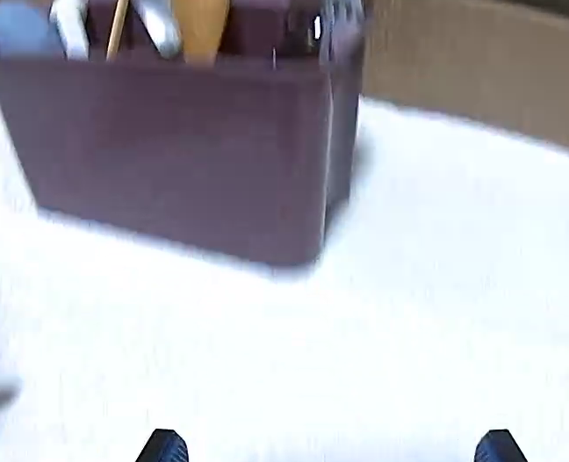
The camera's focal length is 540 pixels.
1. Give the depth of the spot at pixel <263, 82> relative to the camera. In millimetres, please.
Approx. 187 mm.
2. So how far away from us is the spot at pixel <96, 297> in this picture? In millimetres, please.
Approx. 239 mm.
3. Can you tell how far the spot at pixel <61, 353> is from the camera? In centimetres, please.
Approx. 21.5 cm.
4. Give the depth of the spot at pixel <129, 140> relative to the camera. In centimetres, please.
Approx. 22.9 cm.
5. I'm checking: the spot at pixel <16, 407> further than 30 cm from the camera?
No.
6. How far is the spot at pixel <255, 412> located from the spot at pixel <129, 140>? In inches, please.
Approx. 5.0 in.
